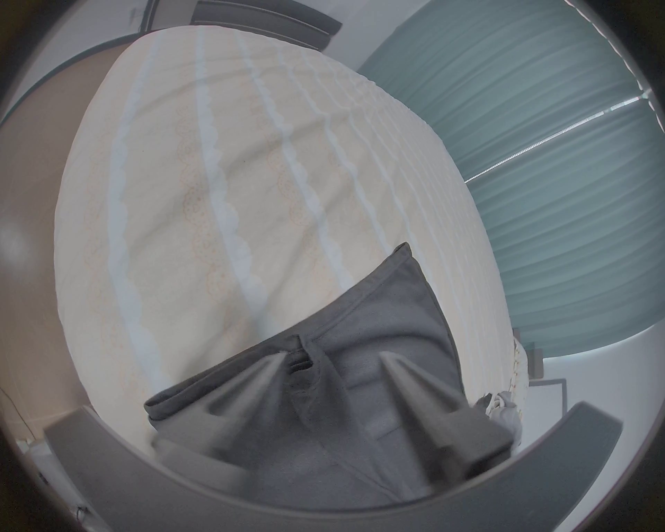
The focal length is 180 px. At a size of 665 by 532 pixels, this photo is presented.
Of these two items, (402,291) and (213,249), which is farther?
(402,291)

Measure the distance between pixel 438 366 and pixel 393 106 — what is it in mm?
756

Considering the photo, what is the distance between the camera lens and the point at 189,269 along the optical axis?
0.309ft

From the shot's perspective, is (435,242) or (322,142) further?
(435,242)

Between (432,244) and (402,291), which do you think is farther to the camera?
(432,244)

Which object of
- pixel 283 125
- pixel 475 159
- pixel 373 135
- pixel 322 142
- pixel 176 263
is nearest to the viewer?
pixel 176 263

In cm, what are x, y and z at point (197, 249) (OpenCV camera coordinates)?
(-8.6, -1.1, 9.9)

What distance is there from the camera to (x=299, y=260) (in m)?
0.139

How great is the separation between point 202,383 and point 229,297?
54 millimetres

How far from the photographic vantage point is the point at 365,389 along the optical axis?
136mm

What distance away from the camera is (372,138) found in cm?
27.8

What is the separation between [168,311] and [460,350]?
0.405m

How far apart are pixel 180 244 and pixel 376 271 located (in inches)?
6.61

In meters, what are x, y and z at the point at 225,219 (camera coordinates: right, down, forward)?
(-0.075, -0.033, 0.114)

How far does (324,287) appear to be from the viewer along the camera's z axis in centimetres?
14.6

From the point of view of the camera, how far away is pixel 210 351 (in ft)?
0.292

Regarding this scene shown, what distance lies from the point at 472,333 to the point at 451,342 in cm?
15.4

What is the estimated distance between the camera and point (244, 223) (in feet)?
0.398

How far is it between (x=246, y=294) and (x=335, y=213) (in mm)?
111

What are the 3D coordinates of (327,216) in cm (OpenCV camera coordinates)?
(-0.4, -4.6, 16.6)

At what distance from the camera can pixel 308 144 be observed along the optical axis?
179 mm

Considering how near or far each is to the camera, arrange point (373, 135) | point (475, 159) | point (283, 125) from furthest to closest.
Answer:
point (475, 159) → point (373, 135) → point (283, 125)

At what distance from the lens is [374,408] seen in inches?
5.35
